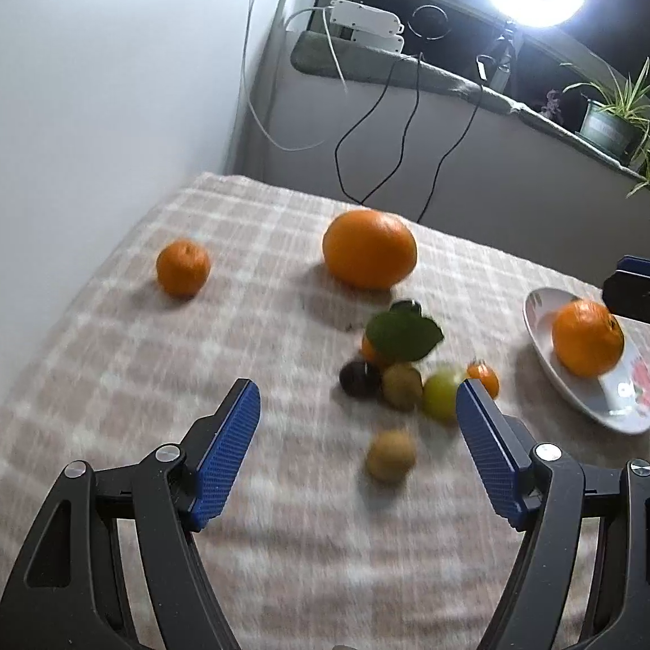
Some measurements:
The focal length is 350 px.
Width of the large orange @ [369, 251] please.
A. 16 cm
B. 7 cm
B
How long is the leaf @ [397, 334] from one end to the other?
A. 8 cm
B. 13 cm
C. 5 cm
C
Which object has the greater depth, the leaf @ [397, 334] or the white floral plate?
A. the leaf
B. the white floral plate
B
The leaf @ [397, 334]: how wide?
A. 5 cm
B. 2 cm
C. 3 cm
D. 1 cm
C
